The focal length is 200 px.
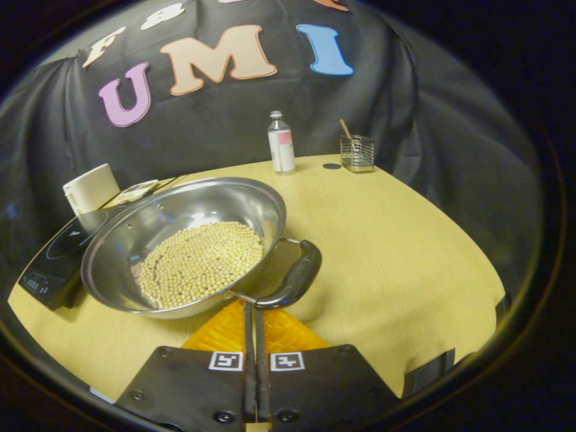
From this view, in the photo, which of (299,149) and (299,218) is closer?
(299,218)

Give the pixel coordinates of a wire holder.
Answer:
(357,152)

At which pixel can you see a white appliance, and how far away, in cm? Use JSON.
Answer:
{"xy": [91, 187], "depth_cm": 41.2}

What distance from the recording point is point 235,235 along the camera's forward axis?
0.27 meters

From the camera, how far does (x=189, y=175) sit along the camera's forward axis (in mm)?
640

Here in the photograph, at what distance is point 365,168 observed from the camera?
0.48m

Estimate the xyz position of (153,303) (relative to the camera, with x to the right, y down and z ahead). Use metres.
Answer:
(-0.150, 0.116, 0.160)

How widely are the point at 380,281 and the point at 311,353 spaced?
15.7 cm

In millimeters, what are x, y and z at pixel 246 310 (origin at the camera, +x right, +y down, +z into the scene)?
(-25, 70, 109)

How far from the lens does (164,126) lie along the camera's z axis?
20.54 inches

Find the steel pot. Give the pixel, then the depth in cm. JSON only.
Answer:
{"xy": [180, 246], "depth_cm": 25.3}

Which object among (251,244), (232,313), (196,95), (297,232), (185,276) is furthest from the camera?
(196,95)

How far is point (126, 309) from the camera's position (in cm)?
8.9

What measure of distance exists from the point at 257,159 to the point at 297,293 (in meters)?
0.63

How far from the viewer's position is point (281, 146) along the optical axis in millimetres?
465

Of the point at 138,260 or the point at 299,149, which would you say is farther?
the point at 299,149

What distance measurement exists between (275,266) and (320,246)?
2.72 inches

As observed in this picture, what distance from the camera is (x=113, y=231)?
0.21m

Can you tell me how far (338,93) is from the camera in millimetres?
533

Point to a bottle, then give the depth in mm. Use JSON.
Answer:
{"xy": [281, 144], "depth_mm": 462}

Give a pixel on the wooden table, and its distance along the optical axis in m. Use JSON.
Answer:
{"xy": [395, 252], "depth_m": 0.226}

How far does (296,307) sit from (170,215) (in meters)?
0.26

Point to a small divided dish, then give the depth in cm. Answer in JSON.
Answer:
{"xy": [136, 190], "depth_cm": 52.3}
